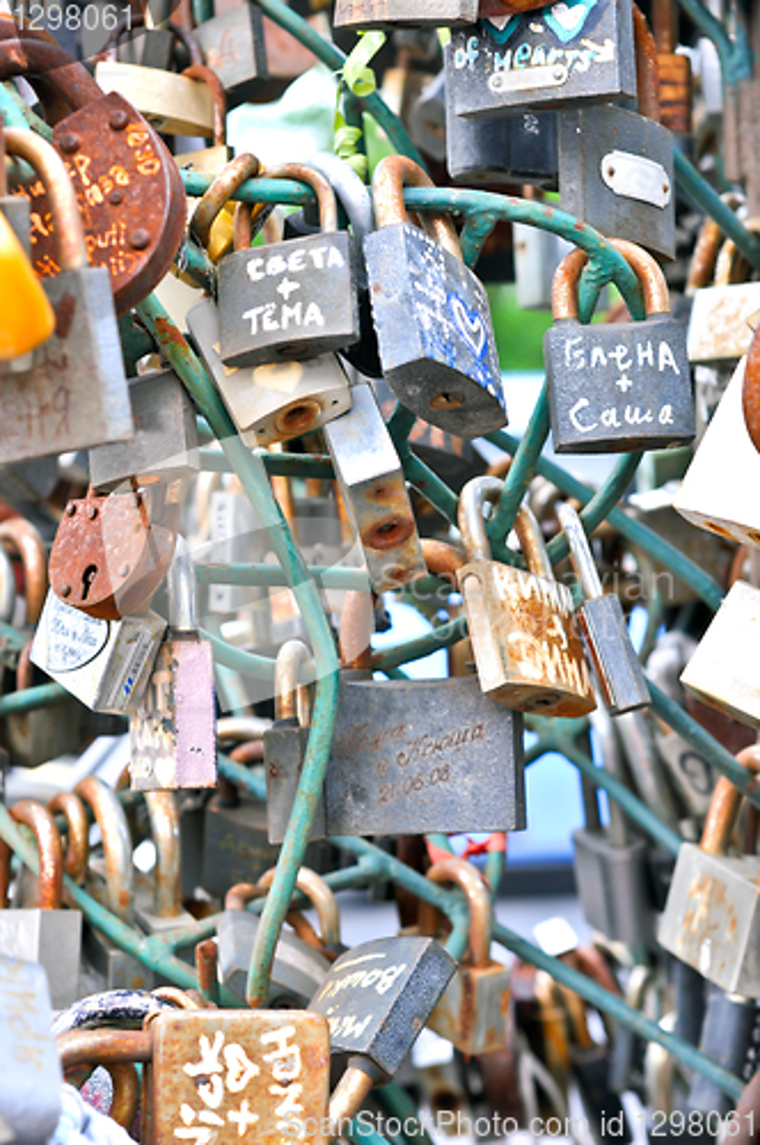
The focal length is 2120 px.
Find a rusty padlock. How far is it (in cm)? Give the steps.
Location: (113, 550)
Edge pixels: (65, 603), (177, 482)
Apparent size = sqrt((177 - 65)^2 + (603 - 482)^2) = 165 px
True size ≈ 6.1 cm
Depth = focal length * true size / apparent size = 2120 * 6.1 / 165 = 78.4 cm
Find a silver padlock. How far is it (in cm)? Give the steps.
Location: (177, 697)
Edge pixels: (170, 788), (186, 541)
Apparent size = sqrt((186 - 170)^2 + (788 - 541)^2) = 248 px
True size ≈ 9.4 cm
Depth = focal length * true size / apparent size = 2120 * 9.4 / 248 = 80.4 cm
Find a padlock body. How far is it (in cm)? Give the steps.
Location: (408, 763)
Edge pixels: (268, 777), (520, 752)
Apparent size = sqrt((520 - 268)^2 + (777 - 752)^2) = 253 px
True size ≈ 10.2 cm
Depth = focal length * true size / apparent size = 2120 * 10.2 / 253 = 85.5 cm
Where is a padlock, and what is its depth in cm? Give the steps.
Location: (431, 312)
Edge pixels: (383, 159), (468, 436)
Apparent size = sqrt((468 - 383)^2 + (436 - 159)^2) = 290 px
True size ≈ 10.3 cm
Depth = focal length * true size / apparent size = 2120 * 10.3 / 290 = 75.3 cm
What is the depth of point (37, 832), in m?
1.015
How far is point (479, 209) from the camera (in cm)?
79.4
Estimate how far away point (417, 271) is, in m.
0.749
